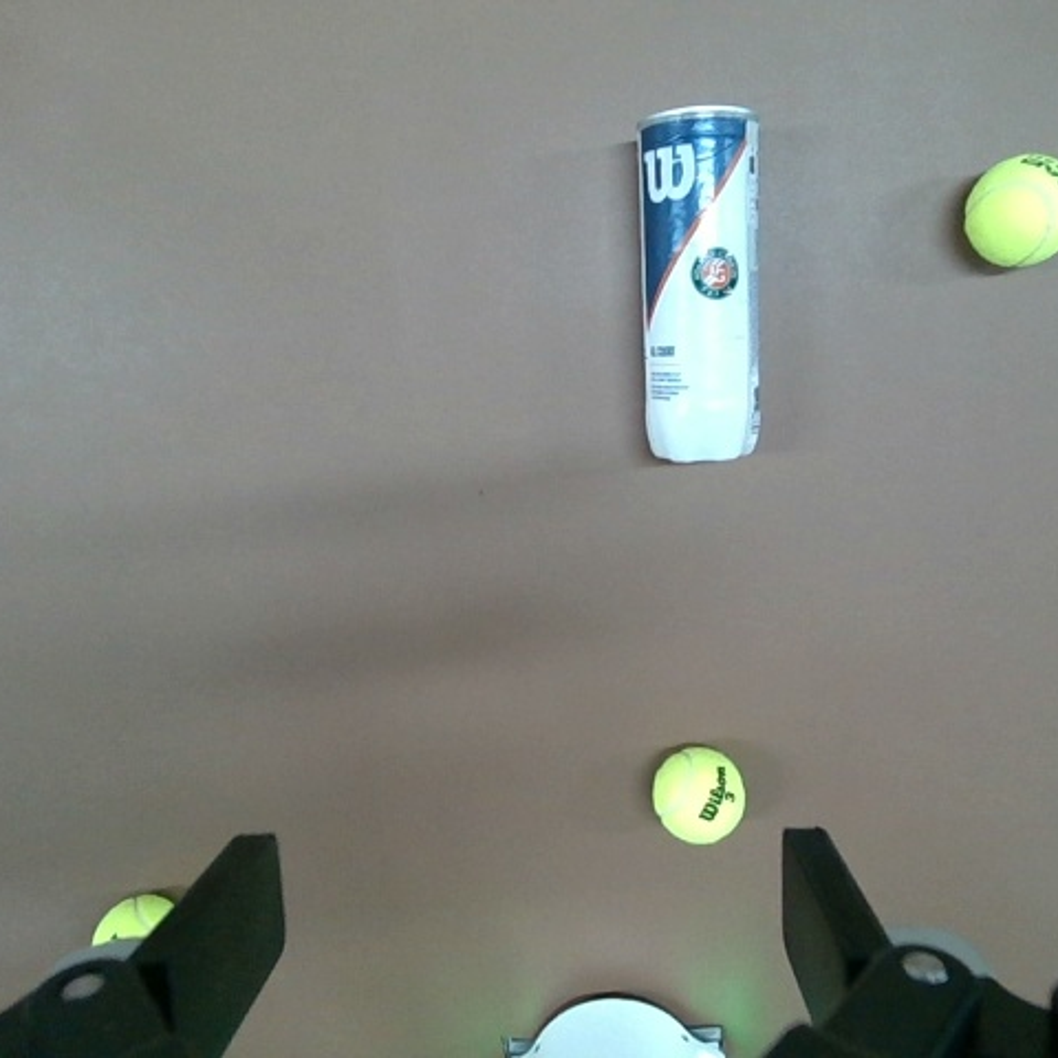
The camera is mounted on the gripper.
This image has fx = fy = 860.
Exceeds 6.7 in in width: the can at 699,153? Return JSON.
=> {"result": false}
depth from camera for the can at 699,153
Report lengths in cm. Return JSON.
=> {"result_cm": 49.7}
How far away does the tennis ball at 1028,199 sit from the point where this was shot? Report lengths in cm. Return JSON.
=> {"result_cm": 51.1}
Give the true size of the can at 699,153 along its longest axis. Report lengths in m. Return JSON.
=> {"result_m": 0.208}
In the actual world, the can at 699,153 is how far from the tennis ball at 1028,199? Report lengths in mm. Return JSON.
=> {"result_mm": 202}
